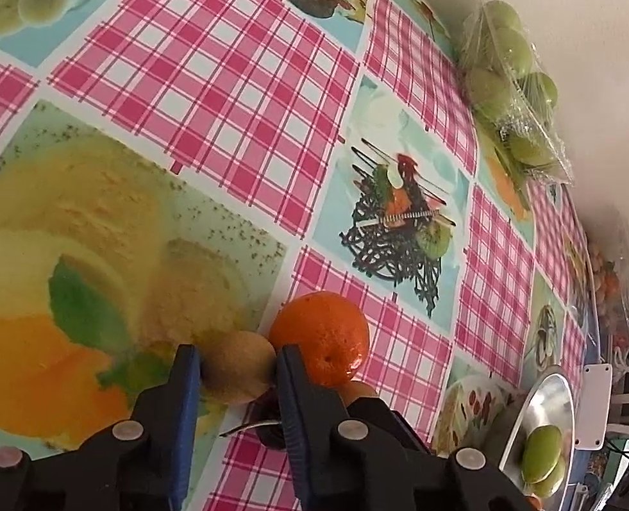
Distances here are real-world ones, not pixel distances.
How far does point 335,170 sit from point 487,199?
16.4 centimetres

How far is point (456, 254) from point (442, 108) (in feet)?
0.364

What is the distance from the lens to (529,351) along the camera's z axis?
1.032ft

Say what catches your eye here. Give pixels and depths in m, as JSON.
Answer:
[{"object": "kiwi", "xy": [236, 369], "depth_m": 0.120}, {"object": "green fruit", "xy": [540, 449], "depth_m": 0.271}]

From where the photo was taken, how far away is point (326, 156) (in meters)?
0.187

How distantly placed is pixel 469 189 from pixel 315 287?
0.549 ft

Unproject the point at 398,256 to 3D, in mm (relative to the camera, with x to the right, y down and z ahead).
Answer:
(45, 1, 208)

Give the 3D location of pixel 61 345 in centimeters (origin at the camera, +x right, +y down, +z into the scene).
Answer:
(-7.7, 2.9, 10.2)

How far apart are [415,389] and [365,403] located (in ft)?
0.250

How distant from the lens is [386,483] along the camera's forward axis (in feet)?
0.216

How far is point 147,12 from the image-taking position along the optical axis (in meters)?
0.139

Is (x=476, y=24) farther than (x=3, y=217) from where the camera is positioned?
Yes

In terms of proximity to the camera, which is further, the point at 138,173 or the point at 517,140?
the point at 517,140

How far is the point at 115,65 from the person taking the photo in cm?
12.7

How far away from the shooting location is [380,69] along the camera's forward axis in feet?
0.766

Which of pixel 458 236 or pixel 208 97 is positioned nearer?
pixel 208 97

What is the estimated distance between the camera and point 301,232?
169 millimetres

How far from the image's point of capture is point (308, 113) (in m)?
0.185
